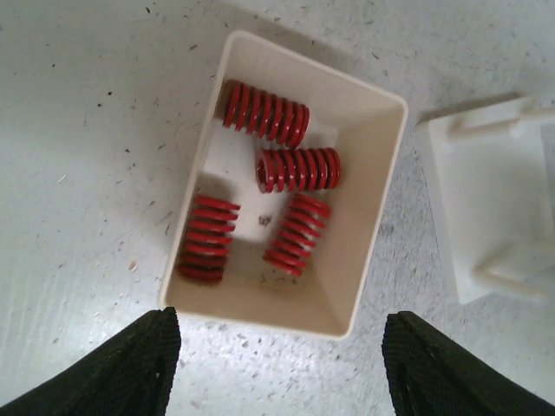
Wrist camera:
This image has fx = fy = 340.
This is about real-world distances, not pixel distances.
Q1. Distance, the point at 538,108 to the point at 23,103?
A1. 0.403 m

Q2. Determine whether the point at 538,108 is positioned at a distance of less than 0.7 m from the camera.
A2. yep

Q3. How far is the point at 208,282 from me, looking through this camera?
A3. 0.211 m

